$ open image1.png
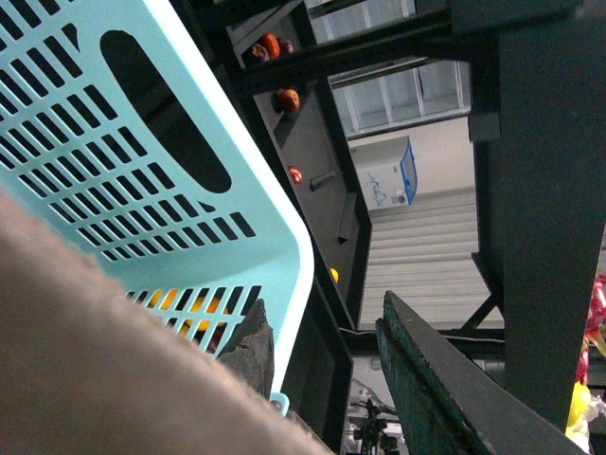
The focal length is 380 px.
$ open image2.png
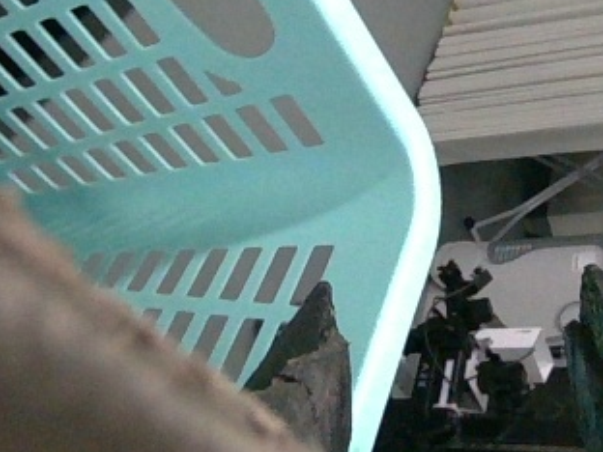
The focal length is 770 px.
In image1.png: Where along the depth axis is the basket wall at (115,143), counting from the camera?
The basket wall at (115,143) sits about 0.253 m away.
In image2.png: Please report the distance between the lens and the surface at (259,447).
0.074 m from the camera.
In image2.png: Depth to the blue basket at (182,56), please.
I'd estimate 0.259 m.
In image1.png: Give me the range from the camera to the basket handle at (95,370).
It's about 0.077 m away.
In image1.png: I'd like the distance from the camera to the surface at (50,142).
It's roughly 0.246 m from the lens.
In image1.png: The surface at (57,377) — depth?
Somewhere near 0.075 m.
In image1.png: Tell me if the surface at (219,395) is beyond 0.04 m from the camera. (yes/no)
yes
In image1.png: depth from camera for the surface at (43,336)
Its depth is about 0.085 m.
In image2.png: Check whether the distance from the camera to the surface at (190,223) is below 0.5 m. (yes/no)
yes
